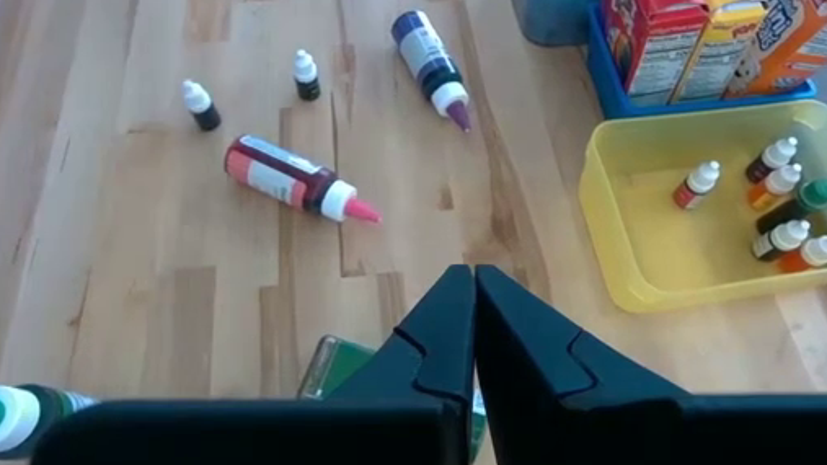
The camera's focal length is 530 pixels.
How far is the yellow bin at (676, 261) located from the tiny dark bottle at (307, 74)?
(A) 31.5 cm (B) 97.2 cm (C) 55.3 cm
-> (A)
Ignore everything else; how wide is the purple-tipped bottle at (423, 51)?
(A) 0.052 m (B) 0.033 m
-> (B)
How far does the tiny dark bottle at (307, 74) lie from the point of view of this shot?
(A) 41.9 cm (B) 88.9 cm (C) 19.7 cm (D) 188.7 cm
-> (A)
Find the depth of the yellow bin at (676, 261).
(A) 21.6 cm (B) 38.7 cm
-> (B)
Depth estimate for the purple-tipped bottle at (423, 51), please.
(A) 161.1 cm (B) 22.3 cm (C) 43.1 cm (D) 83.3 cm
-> (C)
